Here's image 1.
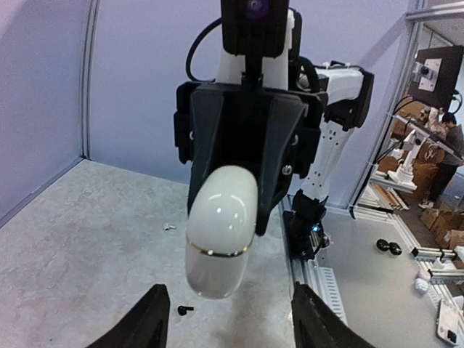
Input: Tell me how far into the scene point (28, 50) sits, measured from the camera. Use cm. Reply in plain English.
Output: Close to 41.7 cm.
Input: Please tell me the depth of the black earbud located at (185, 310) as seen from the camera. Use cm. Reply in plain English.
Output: The black earbud located at (185, 310) sits about 40.0 cm away.
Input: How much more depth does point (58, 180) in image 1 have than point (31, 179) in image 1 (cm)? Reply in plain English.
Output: Depth difference is 8.5 cm.
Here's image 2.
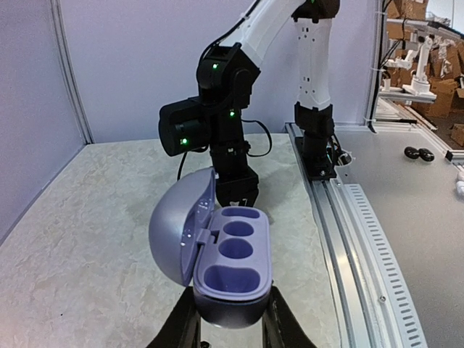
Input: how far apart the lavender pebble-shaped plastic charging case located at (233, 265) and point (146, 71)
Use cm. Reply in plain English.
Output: Close to 76.5 cm.
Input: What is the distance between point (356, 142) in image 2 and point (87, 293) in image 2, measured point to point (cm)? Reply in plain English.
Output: Best guess: 74.8 cm.
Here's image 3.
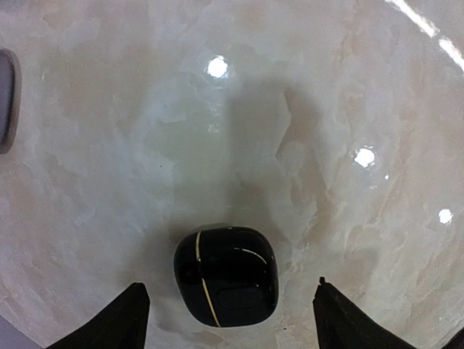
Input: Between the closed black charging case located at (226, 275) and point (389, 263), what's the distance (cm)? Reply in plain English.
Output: Estimated: 9.4 cm.
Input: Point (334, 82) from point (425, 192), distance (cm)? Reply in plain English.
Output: About 7.6 cm.
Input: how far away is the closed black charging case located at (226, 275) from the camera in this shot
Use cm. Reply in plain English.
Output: It's roughly 9.3 cm from the lens.
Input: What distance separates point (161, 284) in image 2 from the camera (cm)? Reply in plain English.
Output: 34.5 cm from the camera.
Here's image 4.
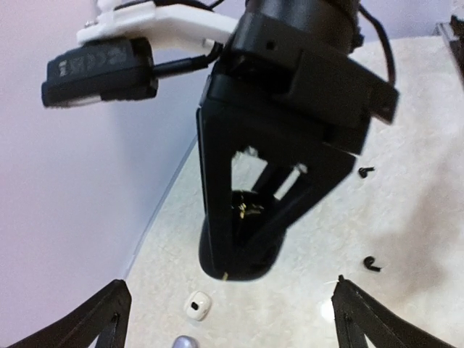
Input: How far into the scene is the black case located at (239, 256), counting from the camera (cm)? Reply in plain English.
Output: 11.5 cm from the camera.
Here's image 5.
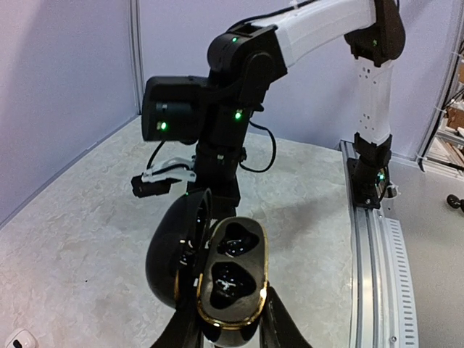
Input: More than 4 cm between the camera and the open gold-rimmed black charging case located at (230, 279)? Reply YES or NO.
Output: YES.
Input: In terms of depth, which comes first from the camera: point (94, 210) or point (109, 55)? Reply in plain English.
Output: Pretty sure it's point (94, 210).
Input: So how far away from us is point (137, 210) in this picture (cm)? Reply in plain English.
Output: Somewhere near 47.3 cm.
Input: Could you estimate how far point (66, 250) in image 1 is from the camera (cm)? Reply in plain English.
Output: 43.6 cm.
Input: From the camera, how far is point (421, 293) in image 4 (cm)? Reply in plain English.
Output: Roughly 23.1 cm.
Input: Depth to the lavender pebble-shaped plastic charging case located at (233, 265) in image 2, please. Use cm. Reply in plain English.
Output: The lavender pebble-shaped plastic charging case located at (233, 265) in image 2 sits about 7.9 cm away.
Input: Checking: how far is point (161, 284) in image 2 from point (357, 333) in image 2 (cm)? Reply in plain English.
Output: Approximately 29.5 cm.
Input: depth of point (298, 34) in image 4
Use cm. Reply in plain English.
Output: Roughly 6.2 cm.
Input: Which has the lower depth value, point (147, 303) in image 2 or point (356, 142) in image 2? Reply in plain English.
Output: Point (147, 303) in image 2 is in front.
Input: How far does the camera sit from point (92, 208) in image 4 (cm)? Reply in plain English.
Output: Point (92, 208) in image 4 sits about 53.7 cm away.
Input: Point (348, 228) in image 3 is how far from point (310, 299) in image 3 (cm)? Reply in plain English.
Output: My estimate is 4.8 cm.
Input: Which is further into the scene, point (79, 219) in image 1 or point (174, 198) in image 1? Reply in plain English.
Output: I'd go with point (174, 198) in image 1.
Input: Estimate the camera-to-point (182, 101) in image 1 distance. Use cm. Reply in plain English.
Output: That's 16.4 cm.
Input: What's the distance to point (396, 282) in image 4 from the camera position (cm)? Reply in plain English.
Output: It's 26.2 cm away.
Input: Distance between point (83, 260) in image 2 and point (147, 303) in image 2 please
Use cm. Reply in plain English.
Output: 16.6 cm
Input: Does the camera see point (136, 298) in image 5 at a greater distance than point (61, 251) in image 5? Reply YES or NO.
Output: NO.
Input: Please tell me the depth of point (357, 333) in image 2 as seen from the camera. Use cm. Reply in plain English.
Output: 24.9 cm, roughly.
